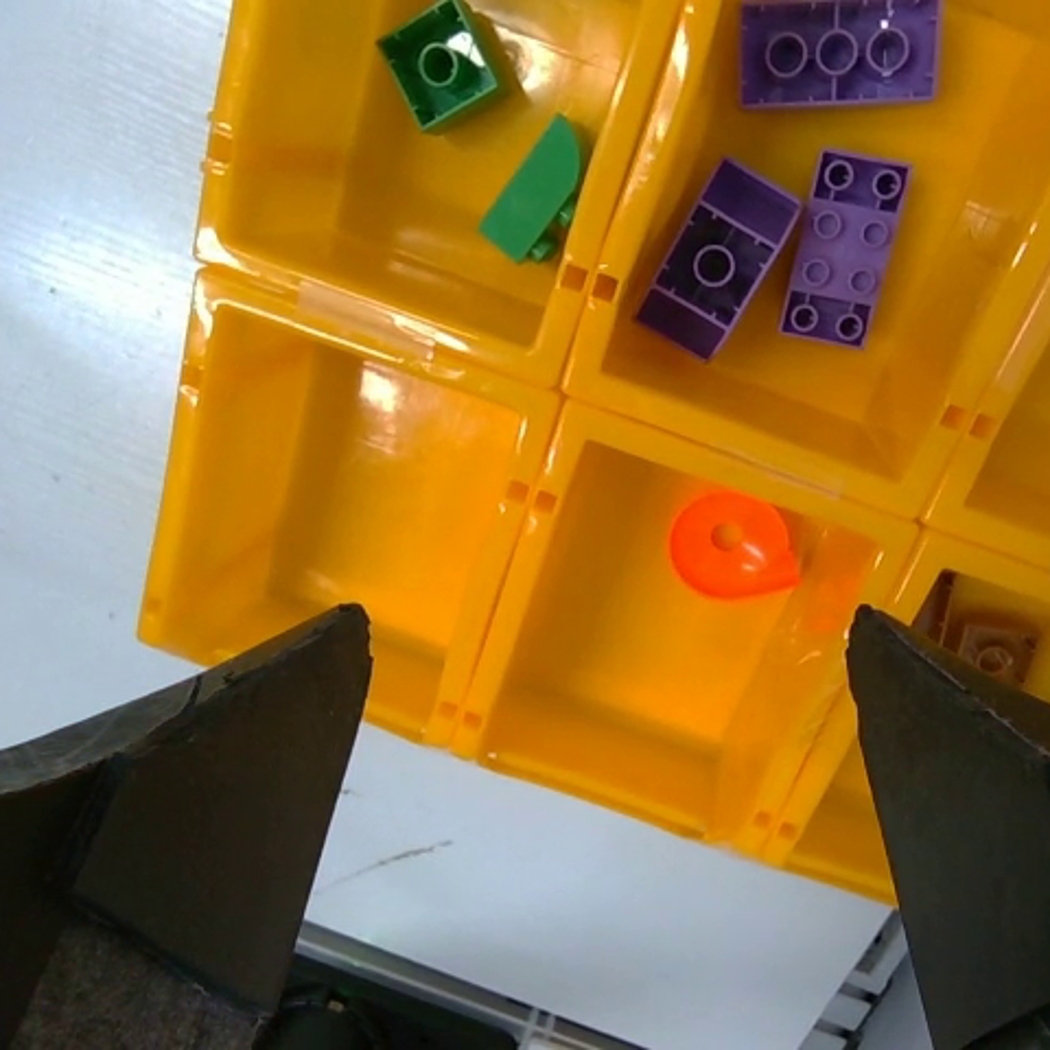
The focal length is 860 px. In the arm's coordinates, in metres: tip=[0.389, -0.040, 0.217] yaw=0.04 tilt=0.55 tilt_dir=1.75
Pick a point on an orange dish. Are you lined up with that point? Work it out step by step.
Orange dish: pixel (733, 550)
Going straight down, the gripper lands at: (656, 450)
Offset right in the picture: about 0.027 m
Offset up in the picture: about -0.056 m
Picture right, in the arm's axes = (cos(yaw), sin(yaw)) = (cos(0.04), sin(0.04)) = (0.999, 0.040)
Picture up, in the arm's axes = (-sin(yaw), cos(yaw)) = (-0.040, 0.999)
Move = offset right * picture right + offset up * picture up = 0.027 * (0.999, 0.040) + (-0.056) * (-0.040, 0.999) = (0.029, -0.055) m
New position = tip + move = (0.389, -0.040) + (0.029, -0.055) = (0.418, -0.095) m
Length of the move = sqrt(0.029^2 + (-0.055)^2) = 0.062 m
Lined up (within 0.02 m)? 0.062 >= 0.02, so no
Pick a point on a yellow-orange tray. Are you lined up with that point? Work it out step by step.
Yellow-orange tray: pixel (556, 438)
Going straight down, the gripper lands at: (656, 450)
Offset right in the picture: about -0.031 m
Offset up in the picture: about 0.003 m
Picture right, in the arm's axes = (cos(yaw), sin(yaw)) = (cos(0.04), sin(0.04)) = (0.999, 0.040)
Picture up, in the arm's axes = (-sin(yaw), cos(yaw)) = (-0.040, 0.999)
Move = offset right * picture right + offset up * picture up = -0.031 * (0.999, 0.040) + 0.003 * (-0.040, 0.999) = (-0.031, 0.002) m
New position = tip + move = (0.389, -0.040) + (-0.031, 0.002) = (0.358, -0.038) m
Length of the move = sqrt((-0.031)^2 + 0.002^2) = 0.031 m
Lined up (within 0.02 m)? 0.031 >= 0.02, so no
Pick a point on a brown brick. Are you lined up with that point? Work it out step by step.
Brown brick: pixel (992, 648)
Going straight down, the gripper lands at: (656, 450)
Offset right in the picture: about 0.132 m
Offset up in the picture: about -0.096 m
Picture right, in the arm's axes = (cos(yaw), sin(yaw)) = (cos(0.04), sin(0.04)) = (0.999, 0.040)
Picture up, in the arm's axes = (-sin(yaw), cos(yaw)) = (-0.040, 0.999)
Move = offset right * picture right + offset up * picture up = 0.132 * (0.999, 0.040) + (-0.096) * (-0.040, 0.999) = (0.136, -0.091) m
New position = tip + move = (0.389, -0.040) + (0.136, -0.091) = (0.525, -0.131) m
Length of the move = sqrt(0.136^2 + (-0.091)^2) = 0.164 m
Lined up (within 0.02 m)? 0.164 >= 0.02, so no
